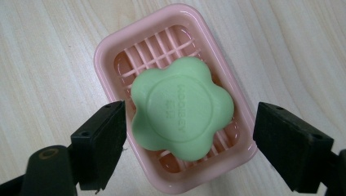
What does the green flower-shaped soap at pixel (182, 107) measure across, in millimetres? 59
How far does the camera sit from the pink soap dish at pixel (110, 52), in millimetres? 126
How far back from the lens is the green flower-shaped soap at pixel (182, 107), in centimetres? 10.2
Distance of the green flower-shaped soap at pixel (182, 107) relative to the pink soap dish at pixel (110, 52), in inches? 2.6
